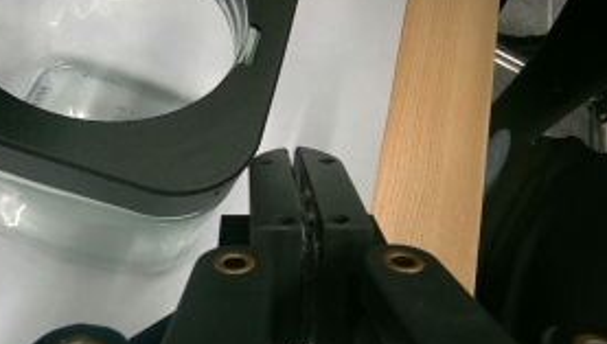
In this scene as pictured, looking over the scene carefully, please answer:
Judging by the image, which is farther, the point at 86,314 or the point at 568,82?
the point at 568,82

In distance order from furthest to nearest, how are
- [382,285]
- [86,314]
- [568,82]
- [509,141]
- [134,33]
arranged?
[568,82] → [509,141] → [134,33] → [86,314] → [382,285]

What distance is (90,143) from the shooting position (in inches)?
3.05

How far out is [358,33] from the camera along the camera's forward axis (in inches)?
9.10

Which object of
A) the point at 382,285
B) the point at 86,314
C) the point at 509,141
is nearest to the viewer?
the point at 382,285

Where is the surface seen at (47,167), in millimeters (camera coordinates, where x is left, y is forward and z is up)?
(43, 76, 1)

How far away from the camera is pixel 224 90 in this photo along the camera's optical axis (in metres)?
0.09

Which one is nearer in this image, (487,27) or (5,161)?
(5,161)

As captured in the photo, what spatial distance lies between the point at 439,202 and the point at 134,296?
13.4 cm

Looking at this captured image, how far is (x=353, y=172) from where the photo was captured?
19.8cm

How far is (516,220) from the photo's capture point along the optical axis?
283mm

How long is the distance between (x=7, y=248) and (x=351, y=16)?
17.9 centimetres

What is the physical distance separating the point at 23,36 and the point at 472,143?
0.20 metres

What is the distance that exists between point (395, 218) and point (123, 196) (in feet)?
0.46

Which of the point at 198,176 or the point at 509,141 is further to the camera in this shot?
the point at 509,141

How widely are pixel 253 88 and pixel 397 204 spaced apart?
0.407 feet

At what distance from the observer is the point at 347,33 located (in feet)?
0.75

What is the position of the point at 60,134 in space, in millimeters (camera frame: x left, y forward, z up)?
(40, 76, 6)

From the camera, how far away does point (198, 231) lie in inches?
6.46

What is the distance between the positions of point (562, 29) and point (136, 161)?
40.4 cm

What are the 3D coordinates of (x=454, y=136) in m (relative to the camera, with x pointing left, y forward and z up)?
(-0.070, 0.232, 0.016)

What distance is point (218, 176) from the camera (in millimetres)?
84

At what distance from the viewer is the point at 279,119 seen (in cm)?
19.5
